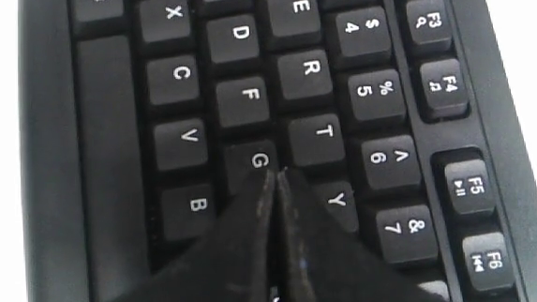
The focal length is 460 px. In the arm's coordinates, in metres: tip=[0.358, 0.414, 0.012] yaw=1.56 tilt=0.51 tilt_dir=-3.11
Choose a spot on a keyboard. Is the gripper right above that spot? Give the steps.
Keyboard: at (215, 37)
Spot straight below the gripper: (275, 224)
Offset right in the image ≈ -0.019 m
Offset up in the image ≈ 0.053 m
Image right, in the arm's axes = (cos(yaw), sin(yaw)) = (cos(1.56), sin(1.56)) = (0.011, 1.000)
Image up, in the arm's axes = (-sin(yaw), cos(yaw)) = (-1.000, 0.011)
Move = offset right × image right + offset up × image up = -0.019 × (0.011, 1.000) + 0.053 × (-1.000, 0.011) = (-0.053, -0.018) m
Target = tip + move = (0.358, 0.414) + (-0.053, -0.018) = (0.305, 0.396) m
Distance to move = √((-0.053)² + (-0.018)²) = 0.056 m
Lined up (within 0.02 m)? 0.056 ≥ 0.02, so no
